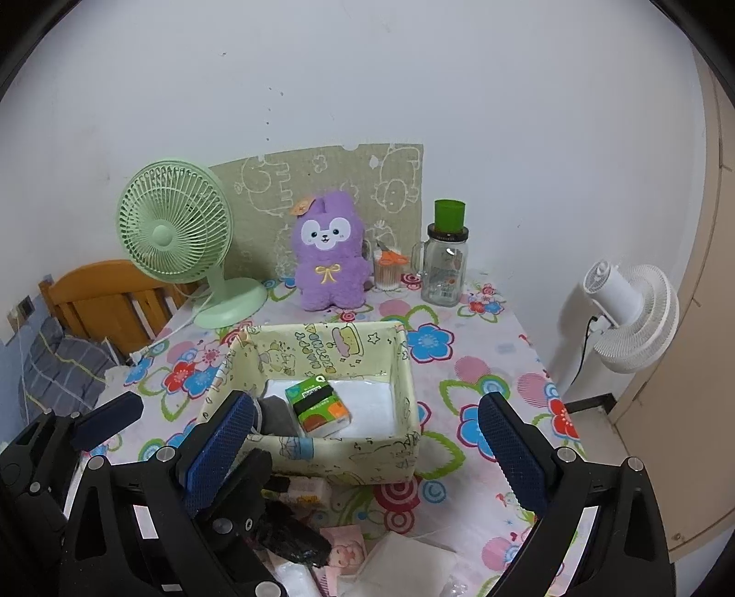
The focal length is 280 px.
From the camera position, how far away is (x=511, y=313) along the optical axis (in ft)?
1.57

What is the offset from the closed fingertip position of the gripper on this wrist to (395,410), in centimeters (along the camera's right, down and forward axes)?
(3.4, 7.5, 18.9)

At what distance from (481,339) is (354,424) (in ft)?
0.81

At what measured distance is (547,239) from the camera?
22.08 inches

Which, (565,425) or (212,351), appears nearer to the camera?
(565,425)

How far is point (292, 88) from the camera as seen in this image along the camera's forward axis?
0.40 metres

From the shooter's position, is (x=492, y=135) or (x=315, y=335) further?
(x=492, y=135)

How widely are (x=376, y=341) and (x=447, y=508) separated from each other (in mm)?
203

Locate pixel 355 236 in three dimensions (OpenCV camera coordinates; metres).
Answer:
(-0.017, -0.141, 0.498)

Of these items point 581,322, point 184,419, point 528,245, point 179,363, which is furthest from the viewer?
point 581,322

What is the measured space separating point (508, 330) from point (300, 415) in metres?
0.36

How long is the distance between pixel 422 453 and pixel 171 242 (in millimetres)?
447

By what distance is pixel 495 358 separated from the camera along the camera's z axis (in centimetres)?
39.2

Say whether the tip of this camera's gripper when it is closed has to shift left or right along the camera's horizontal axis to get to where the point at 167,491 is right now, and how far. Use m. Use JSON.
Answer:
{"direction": "left", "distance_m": 0.052}

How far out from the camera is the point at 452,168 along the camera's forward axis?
1.619 feet

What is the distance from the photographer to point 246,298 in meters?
0.54

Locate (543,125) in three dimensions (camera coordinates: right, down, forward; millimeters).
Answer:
(378, -403, 411)

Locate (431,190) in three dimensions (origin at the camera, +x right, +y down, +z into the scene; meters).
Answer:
(0.134, -0.251, 0.522)

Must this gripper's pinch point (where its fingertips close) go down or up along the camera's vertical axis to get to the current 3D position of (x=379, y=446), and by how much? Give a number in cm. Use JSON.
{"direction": "down", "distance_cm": 6.3}

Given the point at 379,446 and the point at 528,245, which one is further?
the point at 528,245

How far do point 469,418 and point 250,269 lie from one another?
0.56 meters

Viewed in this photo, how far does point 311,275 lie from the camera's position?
1.607 ft

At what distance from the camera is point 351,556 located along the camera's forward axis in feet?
0.60

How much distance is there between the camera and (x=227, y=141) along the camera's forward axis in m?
0.45

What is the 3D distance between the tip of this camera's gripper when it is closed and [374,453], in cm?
10.4

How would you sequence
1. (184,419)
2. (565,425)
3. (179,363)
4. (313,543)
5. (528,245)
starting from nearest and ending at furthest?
(313,543), (565,425), (184,419), (179,363), (528,245)

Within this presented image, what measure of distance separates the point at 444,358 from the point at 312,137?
466 millimetres
